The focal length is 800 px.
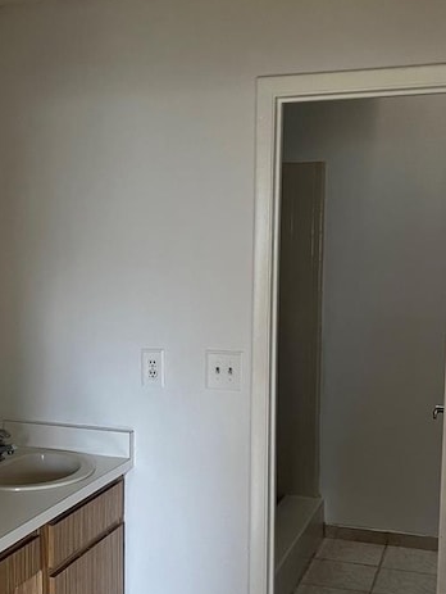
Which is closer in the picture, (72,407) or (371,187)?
(72,407)

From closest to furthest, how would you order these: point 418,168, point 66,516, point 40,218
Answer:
point 66,516
point 40,218
point 418,168

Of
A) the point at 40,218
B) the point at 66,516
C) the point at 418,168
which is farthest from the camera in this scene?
the point at 418,168

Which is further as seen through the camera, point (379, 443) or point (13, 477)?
point (379, 443)

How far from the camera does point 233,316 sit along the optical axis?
2.74 m

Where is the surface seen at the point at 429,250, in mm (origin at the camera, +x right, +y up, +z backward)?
(1020, 225, -4070)

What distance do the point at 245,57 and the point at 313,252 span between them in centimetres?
167

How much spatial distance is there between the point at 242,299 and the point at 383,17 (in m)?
0.98

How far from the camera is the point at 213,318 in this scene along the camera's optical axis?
9.07 feet

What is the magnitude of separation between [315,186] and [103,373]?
5.90ft

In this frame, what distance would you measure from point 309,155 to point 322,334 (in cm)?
93

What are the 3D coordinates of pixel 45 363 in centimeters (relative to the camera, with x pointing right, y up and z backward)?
(-67, -25, -297)

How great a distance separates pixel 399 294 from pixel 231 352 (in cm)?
164

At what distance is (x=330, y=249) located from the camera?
166 inches

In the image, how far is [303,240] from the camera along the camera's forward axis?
4.22m

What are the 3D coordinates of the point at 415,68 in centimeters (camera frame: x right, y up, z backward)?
(59, 69, -254)

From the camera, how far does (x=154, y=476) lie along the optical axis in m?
2.87

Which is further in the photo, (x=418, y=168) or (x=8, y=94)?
(x=418, y=168)

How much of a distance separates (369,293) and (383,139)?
0.77 m

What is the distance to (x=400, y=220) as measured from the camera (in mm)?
4100

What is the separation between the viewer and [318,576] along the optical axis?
3.79m

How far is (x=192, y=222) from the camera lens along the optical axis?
2766 millimetres

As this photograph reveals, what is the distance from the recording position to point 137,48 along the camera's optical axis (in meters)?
2.79
